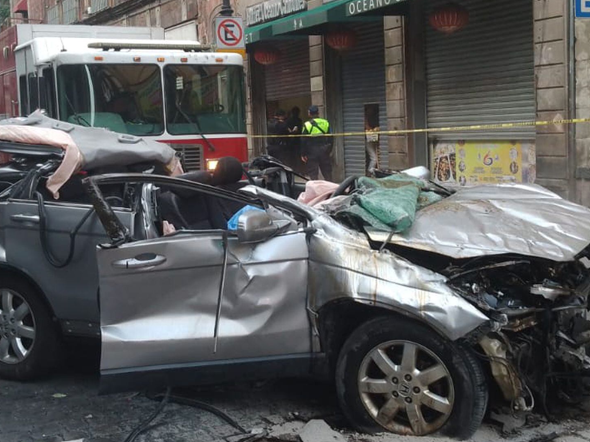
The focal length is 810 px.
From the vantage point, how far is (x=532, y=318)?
4352mm

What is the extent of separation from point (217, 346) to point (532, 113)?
1056cm

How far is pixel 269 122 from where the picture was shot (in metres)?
23.0

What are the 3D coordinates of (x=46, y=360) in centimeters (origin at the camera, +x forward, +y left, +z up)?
(570, 175, -98)

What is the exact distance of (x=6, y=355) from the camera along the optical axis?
19.1 ft

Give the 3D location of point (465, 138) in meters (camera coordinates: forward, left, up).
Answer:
(15.56, -3.25, 1.57)

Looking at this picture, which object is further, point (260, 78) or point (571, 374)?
point (260, 78)

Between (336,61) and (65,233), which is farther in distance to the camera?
(336,61)

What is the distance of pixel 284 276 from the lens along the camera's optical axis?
4672mm

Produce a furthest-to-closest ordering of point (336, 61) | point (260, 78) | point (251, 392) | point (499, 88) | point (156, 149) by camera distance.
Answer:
point (260, 78) > point (336, 61) > point (499, 88) > point (156, 149) > point (251, 392)

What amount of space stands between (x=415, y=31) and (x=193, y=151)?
6803mm

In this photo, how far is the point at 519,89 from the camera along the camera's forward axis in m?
14.1

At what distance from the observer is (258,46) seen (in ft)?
71.9

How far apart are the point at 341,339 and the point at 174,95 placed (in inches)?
295

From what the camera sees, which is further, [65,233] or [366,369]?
[65,233]

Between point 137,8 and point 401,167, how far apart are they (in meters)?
17.1

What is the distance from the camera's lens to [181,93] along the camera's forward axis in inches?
454

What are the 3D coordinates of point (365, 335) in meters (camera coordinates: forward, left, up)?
(4.46, -0.38, -0.63)

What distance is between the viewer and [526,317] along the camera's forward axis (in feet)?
14.2

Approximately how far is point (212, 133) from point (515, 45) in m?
5.86

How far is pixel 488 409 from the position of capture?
467 centimetres

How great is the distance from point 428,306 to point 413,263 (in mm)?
351

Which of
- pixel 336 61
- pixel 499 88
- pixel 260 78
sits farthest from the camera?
pixel 260 78
